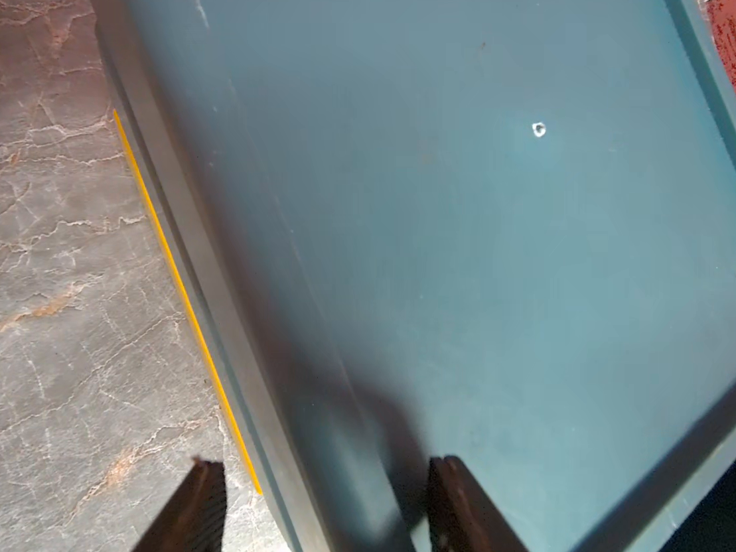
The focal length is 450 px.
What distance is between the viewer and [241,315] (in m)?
0.09

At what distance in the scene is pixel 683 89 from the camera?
0.16 metres

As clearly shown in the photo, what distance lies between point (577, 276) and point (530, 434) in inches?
1.65

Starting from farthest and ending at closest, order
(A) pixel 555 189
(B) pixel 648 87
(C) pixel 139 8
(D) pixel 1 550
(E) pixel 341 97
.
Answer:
(D) pixel 1 550 > (B) pixel 648 87 > (A) pixel 555 189 > (E) pixel 341 97 > (C) pixel 139 8

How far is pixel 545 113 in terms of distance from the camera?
5.11 inches

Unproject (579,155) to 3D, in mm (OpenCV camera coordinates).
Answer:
(61, -34, 134)

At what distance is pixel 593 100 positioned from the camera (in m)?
0.14

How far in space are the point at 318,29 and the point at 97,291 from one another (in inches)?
9.41

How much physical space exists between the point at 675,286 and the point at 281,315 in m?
0.13

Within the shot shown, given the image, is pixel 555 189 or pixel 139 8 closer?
pixel 139 8

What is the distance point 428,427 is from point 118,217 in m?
0.25

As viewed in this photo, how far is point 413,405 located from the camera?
10.2 centimetres

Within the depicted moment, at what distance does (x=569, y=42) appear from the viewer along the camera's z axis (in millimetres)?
138

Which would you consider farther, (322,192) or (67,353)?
(67,353)

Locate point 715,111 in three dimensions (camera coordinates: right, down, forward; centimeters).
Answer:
(12.2, -5.5, 16.5)

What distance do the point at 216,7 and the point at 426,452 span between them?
3.97 inches

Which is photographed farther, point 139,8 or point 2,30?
point 2,30

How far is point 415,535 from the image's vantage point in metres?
0.10

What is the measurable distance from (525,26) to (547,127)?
0.096ft

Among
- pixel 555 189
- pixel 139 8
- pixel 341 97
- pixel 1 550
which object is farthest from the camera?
pixel 1 550

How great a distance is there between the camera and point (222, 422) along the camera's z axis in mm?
296

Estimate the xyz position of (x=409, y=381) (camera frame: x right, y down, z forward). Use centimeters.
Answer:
(0.9, 2.1, 10.2)

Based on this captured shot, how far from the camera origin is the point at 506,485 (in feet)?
0.37
